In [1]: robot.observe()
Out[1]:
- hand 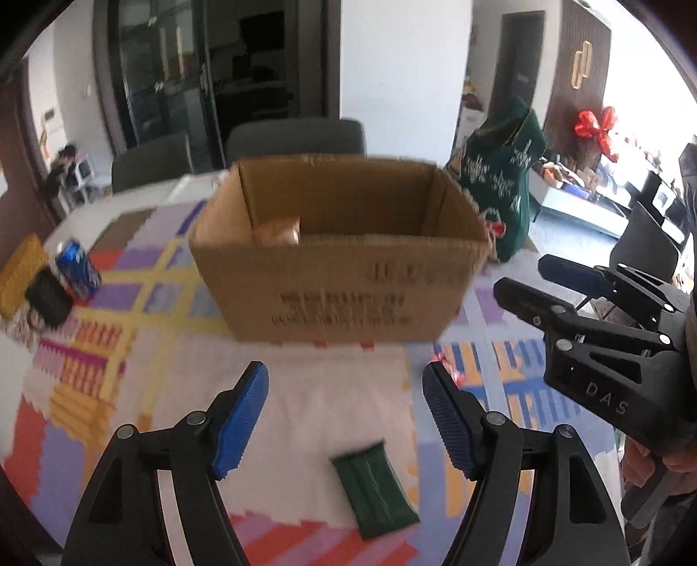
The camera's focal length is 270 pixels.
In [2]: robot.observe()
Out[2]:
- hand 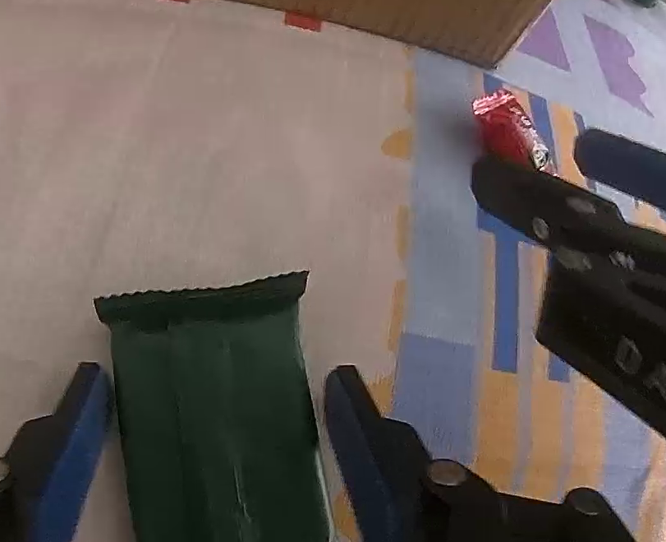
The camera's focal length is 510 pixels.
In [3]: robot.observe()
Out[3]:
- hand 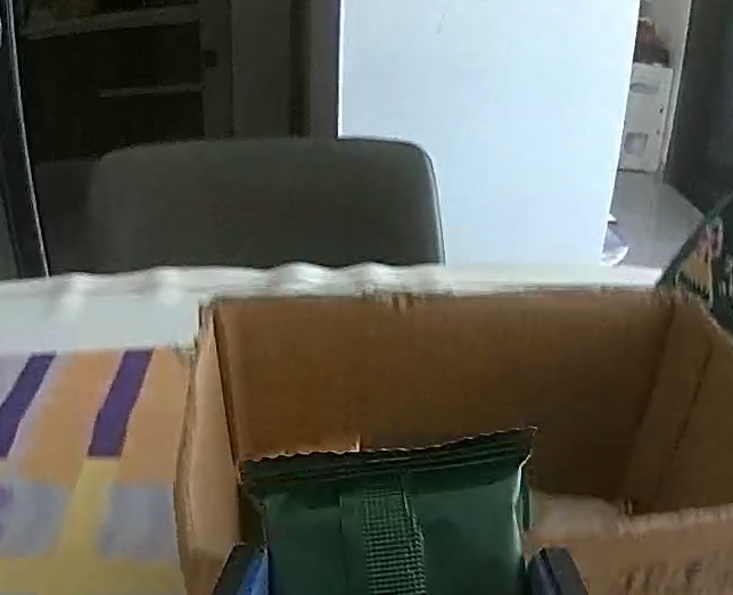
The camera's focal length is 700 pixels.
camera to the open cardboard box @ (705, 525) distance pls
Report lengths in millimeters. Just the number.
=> 195
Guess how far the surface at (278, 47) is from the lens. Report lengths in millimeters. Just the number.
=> 1469
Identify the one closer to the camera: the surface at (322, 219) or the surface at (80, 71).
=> surface at (322, 219)
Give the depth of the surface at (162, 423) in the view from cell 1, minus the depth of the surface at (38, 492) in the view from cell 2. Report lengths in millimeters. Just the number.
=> 152
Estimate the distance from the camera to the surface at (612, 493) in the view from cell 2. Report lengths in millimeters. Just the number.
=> 148
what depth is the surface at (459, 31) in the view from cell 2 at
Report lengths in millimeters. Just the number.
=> 174
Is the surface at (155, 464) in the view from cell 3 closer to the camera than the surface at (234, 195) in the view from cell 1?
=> no
